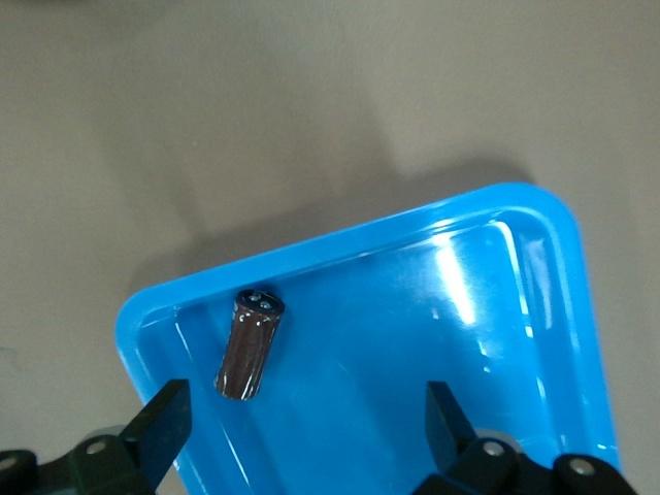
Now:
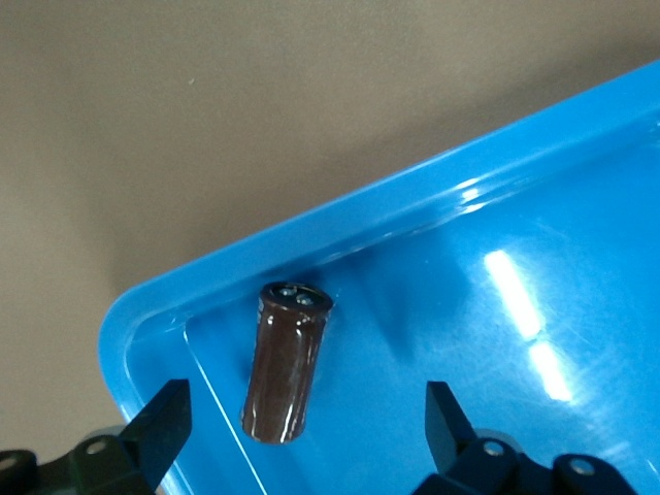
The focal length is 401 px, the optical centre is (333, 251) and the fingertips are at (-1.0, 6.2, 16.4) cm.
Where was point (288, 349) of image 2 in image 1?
[252, 338]
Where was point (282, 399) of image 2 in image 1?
[245, 370]
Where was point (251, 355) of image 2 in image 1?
[225, 339]
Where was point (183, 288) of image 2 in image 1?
[181, 292]
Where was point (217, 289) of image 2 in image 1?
[206, 294]
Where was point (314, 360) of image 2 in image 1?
[269, 346]
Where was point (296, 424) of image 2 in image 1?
[253, 387]
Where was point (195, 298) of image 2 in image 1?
[189, 299]
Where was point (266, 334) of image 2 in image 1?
[238, 327]
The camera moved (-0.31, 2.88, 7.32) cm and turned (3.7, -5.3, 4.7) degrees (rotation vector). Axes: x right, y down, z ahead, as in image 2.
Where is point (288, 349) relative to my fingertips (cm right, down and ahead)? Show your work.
In image 1: (252, 338)
Lens distortion: small
Without the rotation = (252, 338) rotated by (-3.7, 5.3, -4.7) degrees = (297, 369)
Parallax in y = 369 - 349 = 20 px
Pixels from centre = 369 - 251 = 118 px
Depth = (focal length * move down - pixels from centre * move ahead) / parallax = (401 * 2.88 - 118 * 7.32) / 20 = (1154.88 - 863.76) / 20 = 291.12 / 20 = 14.6 cm
Right of the camera = (x - centre x) * depth / focal length = (288 - 333) * 14.6 / 401 = -1.6 cm
Down from the camera = (y - centre y) * depth / focal length = (349 - 251) * 14.6 / 401 = 3.6 cm
From the fingertips = (right, down, depth) - fingertips = (-1.6, 3.6, 14.6) - (-1.0, 6.2, 16.4) = (-0.6, -2.6, -1.8) cm
Between the fingers? no
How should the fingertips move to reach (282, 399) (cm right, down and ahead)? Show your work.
In image 1: (245, 370)
Lens distortion: small
Without the rotation = (245, 370) rotated by (-3.7, 5.3, -4.7) degrees = (293, 402)
Parallax in x = 293 - 282 = 11 px
Pixels from centre = 293 - 333 = -40 px
Depth = (focal length * move right - pixels from centre * move ahead) / parallax = (401 * (-0.31) - (-40) * 7.32) / 11 = (-124.31 - (-292.8)) / 11 = 168.49 / 11 = 15.3 cm
Right of the camera = (x - centre x) * depth / focal length = (282 - 333) * 15.3 / 401 = -1.9 cm
Down from the camera = (y - centre y) * depth / focal length = (399 - 251) * 15.3 / 401 = 5.6 cm
From the fingertips = (right, down, depth) - fingertips = (-1.9, 5.6, 15.3) - (-1.0, 6.2, 16.4) = (-0.9, -0.6, -1.1) cm
Between the fingers? yes
